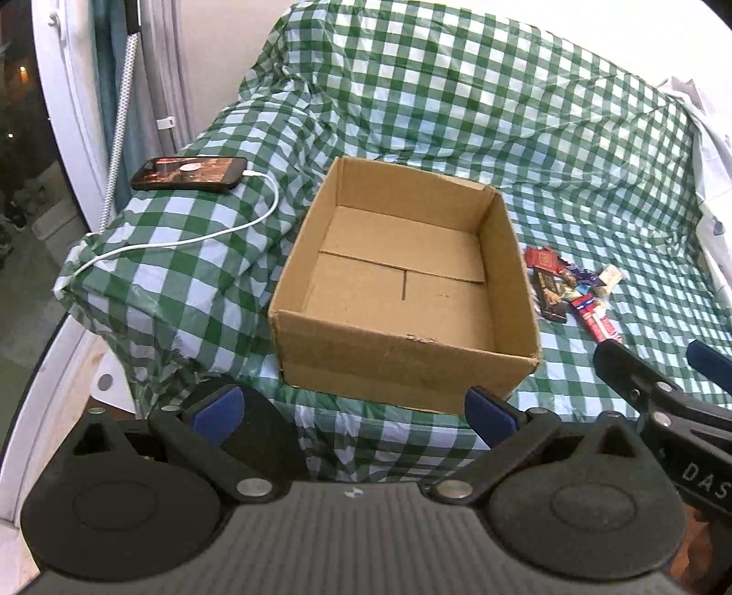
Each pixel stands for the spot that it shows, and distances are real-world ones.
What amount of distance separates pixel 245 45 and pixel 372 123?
50.6 cm

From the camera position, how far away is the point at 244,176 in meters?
0.444

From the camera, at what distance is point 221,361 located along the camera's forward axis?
1.182ft

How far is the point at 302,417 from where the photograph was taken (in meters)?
0.404

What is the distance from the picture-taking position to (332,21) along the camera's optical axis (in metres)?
0.580

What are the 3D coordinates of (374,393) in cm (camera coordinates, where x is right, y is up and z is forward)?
(2.2, -10.4, 39.1)

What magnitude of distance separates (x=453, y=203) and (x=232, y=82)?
817 mm

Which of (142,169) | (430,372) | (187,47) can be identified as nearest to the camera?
(430,372)

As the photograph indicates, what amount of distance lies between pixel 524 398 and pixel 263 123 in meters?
0.622

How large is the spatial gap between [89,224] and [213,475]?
4.046 feet

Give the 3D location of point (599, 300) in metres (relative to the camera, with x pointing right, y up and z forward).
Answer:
(0.484, 0.010, 0.551)

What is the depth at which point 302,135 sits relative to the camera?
2.028 ft

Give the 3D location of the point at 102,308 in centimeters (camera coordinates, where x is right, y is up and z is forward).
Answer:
(-26.9, -0.3, 28.8)

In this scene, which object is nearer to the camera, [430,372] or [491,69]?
[430,372]

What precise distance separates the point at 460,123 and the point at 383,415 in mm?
677

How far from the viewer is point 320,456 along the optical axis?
43.5 centimetres

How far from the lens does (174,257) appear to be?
0.321 m

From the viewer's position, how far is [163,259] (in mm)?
312

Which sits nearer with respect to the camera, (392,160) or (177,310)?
(177,310)

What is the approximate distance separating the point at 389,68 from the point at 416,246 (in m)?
0.454

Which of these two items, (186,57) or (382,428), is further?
(186,57)

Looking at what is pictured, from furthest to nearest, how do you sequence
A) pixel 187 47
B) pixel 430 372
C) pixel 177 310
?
pixel 187 47, pixel 430 372, pixel 177 310

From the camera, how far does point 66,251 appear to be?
82.0 centimetres
